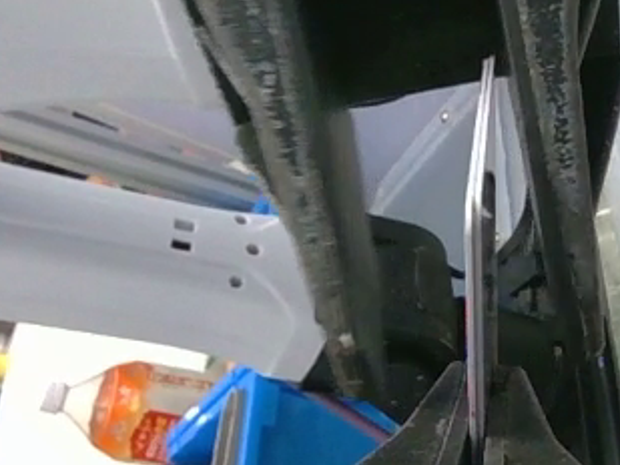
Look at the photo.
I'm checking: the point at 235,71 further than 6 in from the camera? no
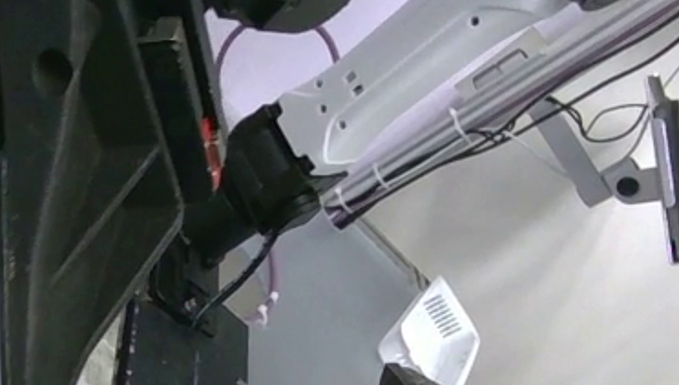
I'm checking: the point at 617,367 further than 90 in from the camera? no
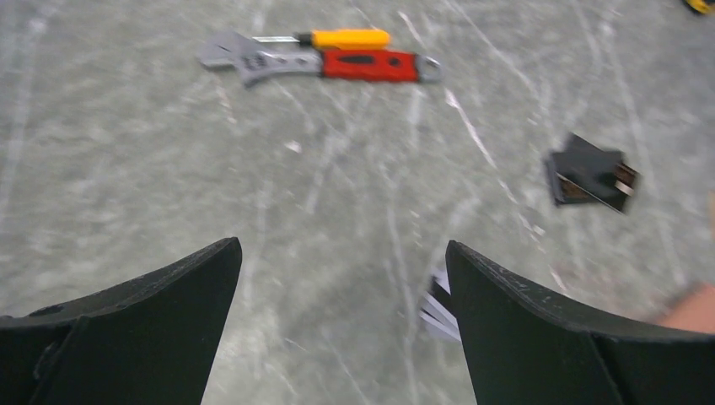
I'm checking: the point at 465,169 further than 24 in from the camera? no
